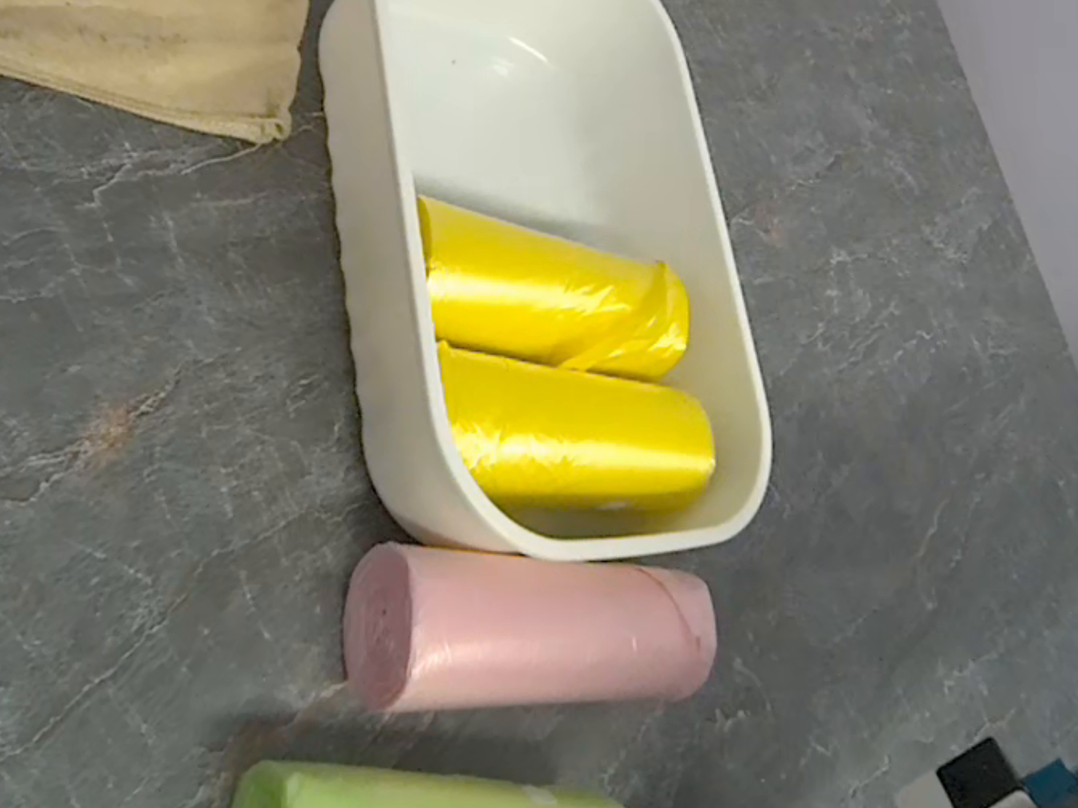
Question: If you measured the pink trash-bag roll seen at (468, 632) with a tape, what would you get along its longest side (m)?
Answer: around 0.13 m

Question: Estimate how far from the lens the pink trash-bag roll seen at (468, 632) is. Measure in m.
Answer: The camera is 0.34 m from the pink trash-bag roll seen at (468, 632).

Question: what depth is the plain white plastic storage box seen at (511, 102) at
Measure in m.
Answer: Depth: 0.50 m.

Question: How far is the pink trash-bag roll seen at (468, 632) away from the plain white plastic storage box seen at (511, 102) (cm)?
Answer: About 24 cm, straight-line.

